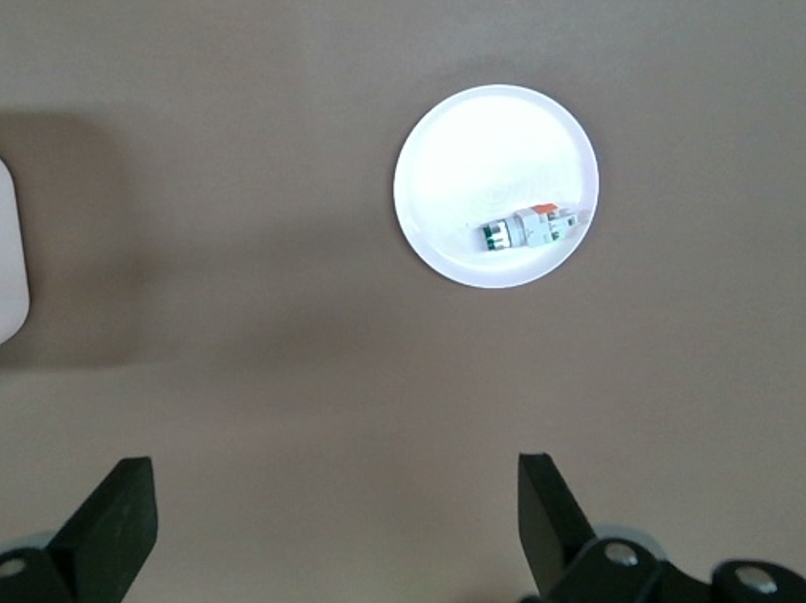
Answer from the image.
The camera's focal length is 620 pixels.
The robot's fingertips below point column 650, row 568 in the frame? No.
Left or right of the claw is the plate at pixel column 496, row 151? Right.
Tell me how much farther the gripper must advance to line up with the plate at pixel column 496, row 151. 41.4 cm.
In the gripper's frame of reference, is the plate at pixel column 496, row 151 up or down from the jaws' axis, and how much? 9.6 cm up.
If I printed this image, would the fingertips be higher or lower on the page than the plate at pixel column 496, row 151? Lower.
